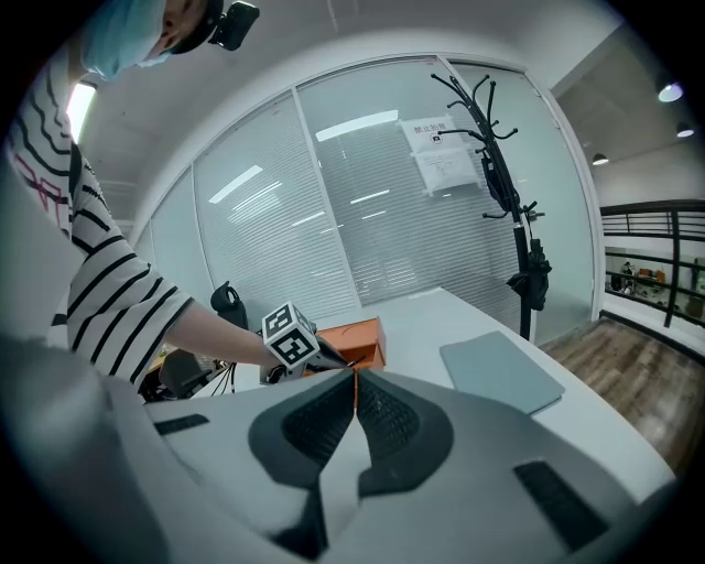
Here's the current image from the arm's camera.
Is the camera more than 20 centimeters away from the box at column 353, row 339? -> Yes
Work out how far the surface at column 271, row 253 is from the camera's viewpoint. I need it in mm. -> About 985 millimeters
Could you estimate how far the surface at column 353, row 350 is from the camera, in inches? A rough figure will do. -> About 15 inches
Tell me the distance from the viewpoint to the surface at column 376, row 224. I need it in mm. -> About 863 millimeters
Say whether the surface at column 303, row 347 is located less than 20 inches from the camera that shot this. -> Yes
